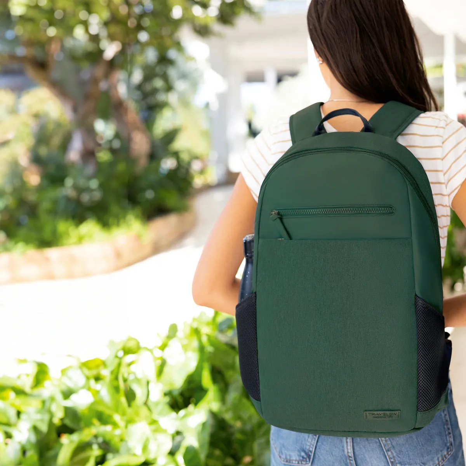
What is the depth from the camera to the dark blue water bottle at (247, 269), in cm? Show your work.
Opposite edges: (250, 234), (244, 299)
True size across the view ≈ 11.3 cm
Size in the image = √((250 - 244)² + (299 - 234)²) = 65 px
Focal length ≈ 540 px
Distance from the camera = focal length · true size / size in the image = 540 · 11.3 / 65 = 93.9 cm
